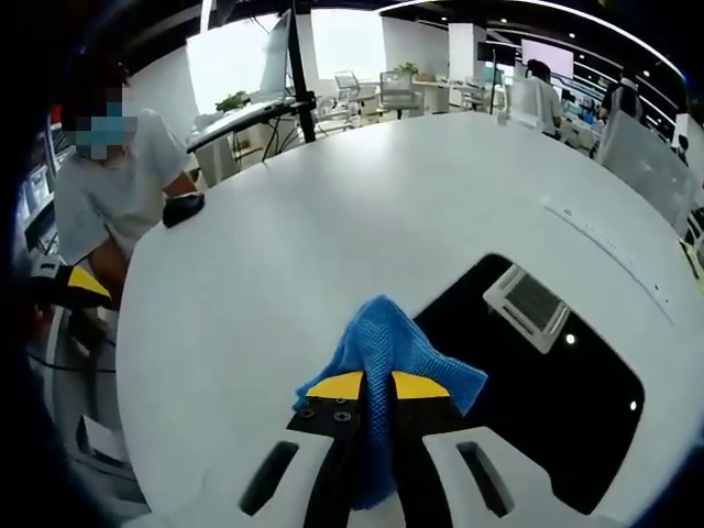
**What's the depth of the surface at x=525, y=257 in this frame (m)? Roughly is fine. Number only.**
0.19

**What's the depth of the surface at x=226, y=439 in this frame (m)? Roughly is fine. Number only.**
0.11

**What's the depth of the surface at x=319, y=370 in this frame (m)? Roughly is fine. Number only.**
0.15

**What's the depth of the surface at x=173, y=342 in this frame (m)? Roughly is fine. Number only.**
0.16

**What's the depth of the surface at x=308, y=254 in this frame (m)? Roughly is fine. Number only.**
0.22

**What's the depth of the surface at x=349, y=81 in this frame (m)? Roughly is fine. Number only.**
2.92

